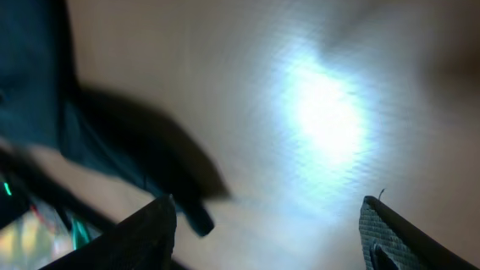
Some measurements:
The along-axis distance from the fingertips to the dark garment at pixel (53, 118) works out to 16.6 cm.
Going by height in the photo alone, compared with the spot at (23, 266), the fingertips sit higher.
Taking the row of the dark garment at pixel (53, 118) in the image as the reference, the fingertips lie below it.
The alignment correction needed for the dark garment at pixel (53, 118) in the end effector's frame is 21.0 cm to the left and 4.0 cm down.
